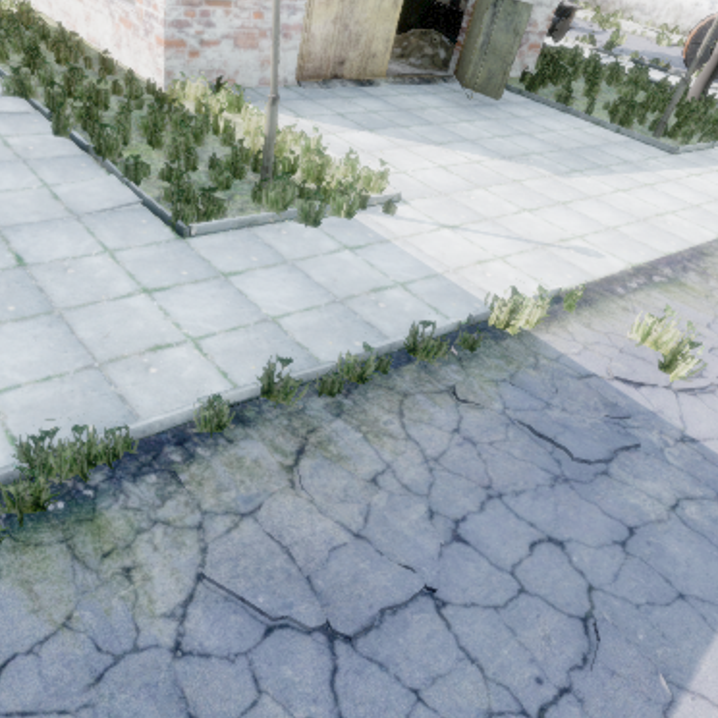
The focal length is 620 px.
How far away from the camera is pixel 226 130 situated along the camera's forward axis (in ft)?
36.6

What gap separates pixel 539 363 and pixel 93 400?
15.7 feet

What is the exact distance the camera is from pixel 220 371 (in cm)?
584

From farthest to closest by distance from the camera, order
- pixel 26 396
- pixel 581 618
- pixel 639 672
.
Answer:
pixel 26 396, pixel 581 618, pixel 639 672

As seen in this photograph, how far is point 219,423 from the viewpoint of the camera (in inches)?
202

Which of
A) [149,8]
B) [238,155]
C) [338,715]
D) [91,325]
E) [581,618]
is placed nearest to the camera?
[338,715]

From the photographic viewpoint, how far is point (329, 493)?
4.87m

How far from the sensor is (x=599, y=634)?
436 centimetres

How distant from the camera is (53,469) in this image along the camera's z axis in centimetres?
424

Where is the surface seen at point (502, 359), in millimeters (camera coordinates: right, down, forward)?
(1508, 47, 7091)

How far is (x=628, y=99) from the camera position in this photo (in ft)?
64.6

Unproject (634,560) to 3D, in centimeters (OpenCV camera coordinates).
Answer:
(213, 162, 512)

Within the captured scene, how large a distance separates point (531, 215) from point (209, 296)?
6327mm

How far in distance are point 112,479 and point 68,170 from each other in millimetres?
6153

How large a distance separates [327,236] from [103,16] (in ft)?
31.4

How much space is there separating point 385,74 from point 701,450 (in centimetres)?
1336

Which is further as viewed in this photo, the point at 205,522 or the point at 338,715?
the point at 205,522

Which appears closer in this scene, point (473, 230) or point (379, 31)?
point (473, 230)

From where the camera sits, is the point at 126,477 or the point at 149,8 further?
the point at 149,8

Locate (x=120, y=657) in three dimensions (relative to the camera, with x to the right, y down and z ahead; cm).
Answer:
(-143, 180, 339)

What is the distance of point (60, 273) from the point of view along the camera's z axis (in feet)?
21.6

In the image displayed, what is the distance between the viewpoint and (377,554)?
14.8ft

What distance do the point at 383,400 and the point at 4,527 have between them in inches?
138
